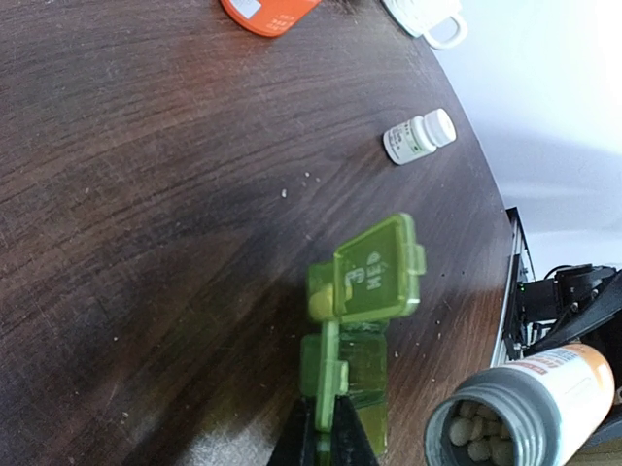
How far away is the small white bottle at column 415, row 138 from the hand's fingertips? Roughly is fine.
approx. 0.19 m
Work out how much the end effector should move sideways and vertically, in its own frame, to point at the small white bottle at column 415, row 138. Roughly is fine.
0.07 m to the right, 0.06 m up
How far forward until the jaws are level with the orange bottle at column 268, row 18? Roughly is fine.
approx. 0.13 m
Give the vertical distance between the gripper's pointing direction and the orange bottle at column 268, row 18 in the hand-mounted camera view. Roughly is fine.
0.14 m up
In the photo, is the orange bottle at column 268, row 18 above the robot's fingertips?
yes
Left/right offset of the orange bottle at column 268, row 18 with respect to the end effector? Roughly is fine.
0.03 m to the left
